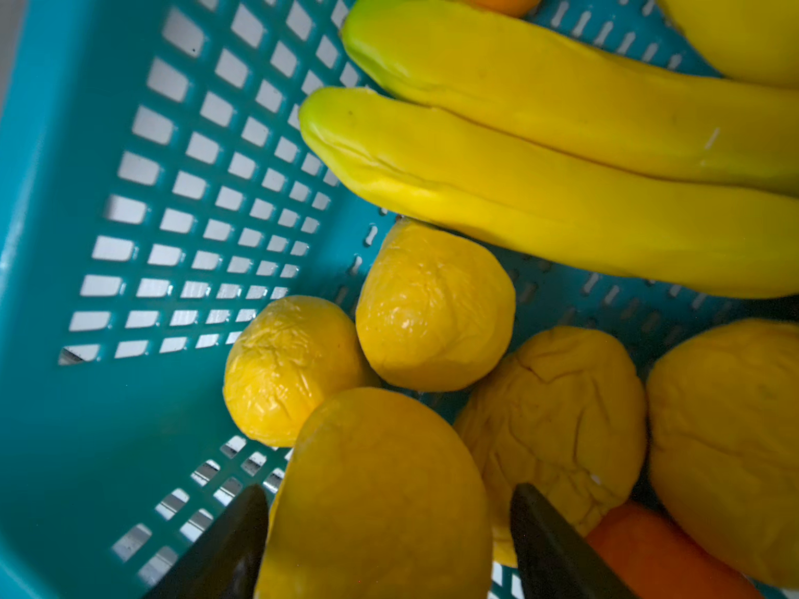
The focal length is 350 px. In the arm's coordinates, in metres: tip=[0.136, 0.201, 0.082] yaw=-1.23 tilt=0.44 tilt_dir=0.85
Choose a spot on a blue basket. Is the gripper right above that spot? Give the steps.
Blue basket: at (39, 434)
Spot straight below the gripper: (386, 504)
Gap right in the image ≈ -0.097 m
Gap up in the image ≈ 0.015 m
Image right, in the arm's axes = (cos(yaw), sin(yaw)) = (cos(-1.23), sin(-1.23)) = (0.334, -0.942)
Image up, in the arm's axes = (-sin(yaw), cos(yaw)) = (0.942, 0.334)
Move = gap right × image right + gap up × image up = -0.097 × (0.334, -0.942) + 0.015 × (0.942, 0.334) = (-0.018, 0.096) m
Goal = tip + move = (0.136, 0.201) + (-0.018, 0.096) = (0.118, 0.297) m
Length of the move = √((-0.018)² + 0.096²) = 0.098 m
Lined up (within 0.02 m)? 0.098 ≥ 0.02, so no
